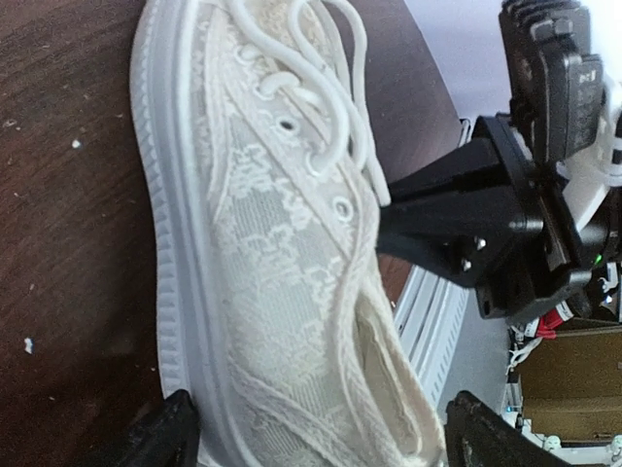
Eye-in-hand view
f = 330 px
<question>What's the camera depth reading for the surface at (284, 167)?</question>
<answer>89 mm.</answer>
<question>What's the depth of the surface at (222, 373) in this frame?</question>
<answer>81 mm.</answer>
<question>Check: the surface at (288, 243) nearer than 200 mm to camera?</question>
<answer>Yes.</answer>
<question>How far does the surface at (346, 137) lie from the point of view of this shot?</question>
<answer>100 mm.</answer>
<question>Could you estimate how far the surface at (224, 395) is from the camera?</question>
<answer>81 mm.</answer>
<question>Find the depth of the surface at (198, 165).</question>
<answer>86 mm.</answer>
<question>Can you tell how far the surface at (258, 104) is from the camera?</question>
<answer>92 mm.</answer>
